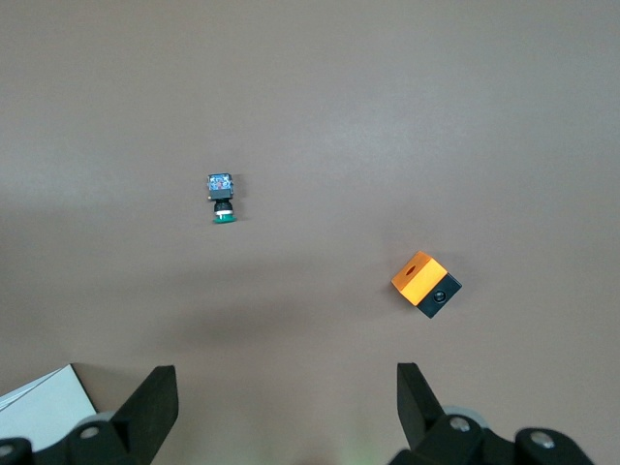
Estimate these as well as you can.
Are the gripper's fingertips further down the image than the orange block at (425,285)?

yes

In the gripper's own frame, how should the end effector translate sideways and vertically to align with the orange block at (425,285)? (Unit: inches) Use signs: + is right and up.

(+7.3, -2.5)

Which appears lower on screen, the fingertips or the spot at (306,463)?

the spot at (306,463)

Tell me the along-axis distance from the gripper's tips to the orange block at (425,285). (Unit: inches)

15.6

